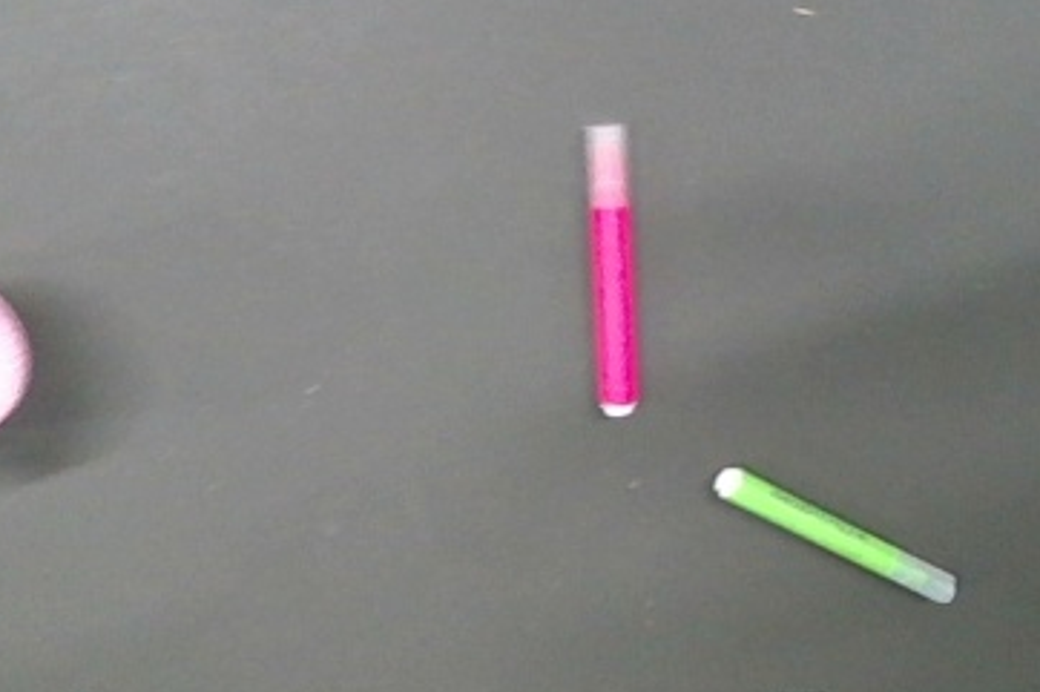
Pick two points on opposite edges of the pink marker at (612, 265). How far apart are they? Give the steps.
Physical span ≈ 13.1 cm
Edges: (606, 124), (619, 414)
Span in the image = √((619 − 606)² + (414 − 124)²) = 290 px
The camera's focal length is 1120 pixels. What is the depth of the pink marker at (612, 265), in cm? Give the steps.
Distance from the camera = focal length × physical span / span in the image = 1120 × 13.1 / 290 = 50.6 cm
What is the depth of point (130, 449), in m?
0.52
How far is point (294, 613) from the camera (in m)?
0.55
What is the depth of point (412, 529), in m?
0.54
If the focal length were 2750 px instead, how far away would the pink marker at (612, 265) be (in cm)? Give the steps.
Distance from the camera = focal length × physical span / span in the image = 2750 × 13.1 / 290 = 124.2 cm
